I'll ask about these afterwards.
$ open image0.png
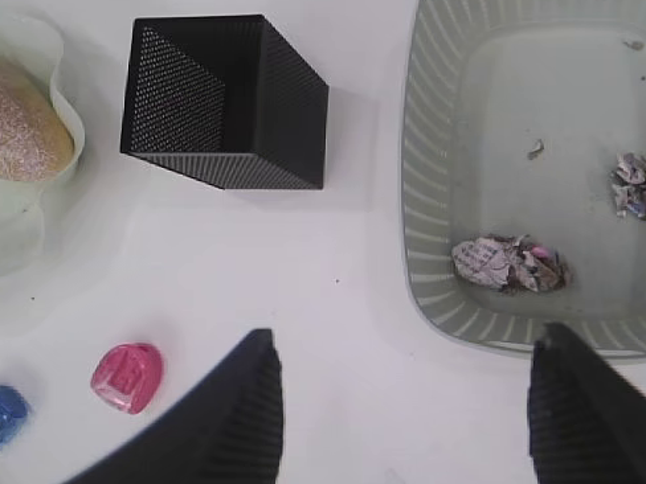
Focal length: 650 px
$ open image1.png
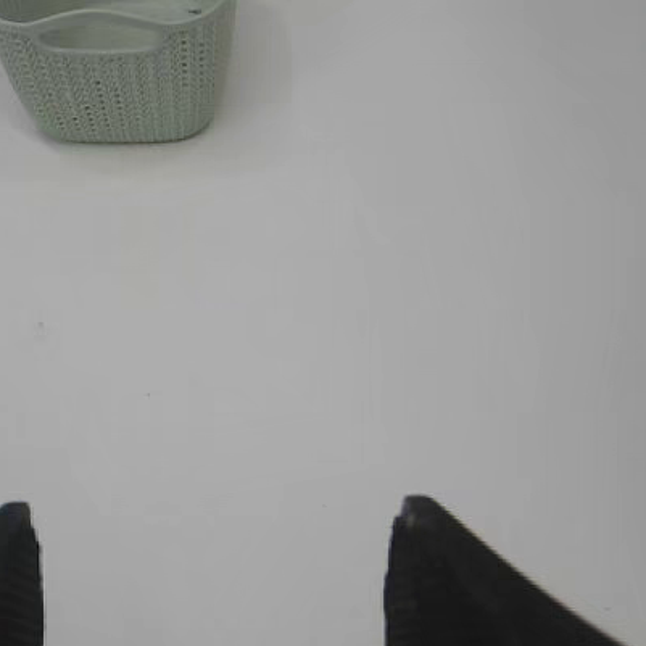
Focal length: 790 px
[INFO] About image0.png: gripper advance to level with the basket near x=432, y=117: 25.7 cm
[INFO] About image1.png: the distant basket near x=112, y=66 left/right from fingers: 5.0 cm to the left
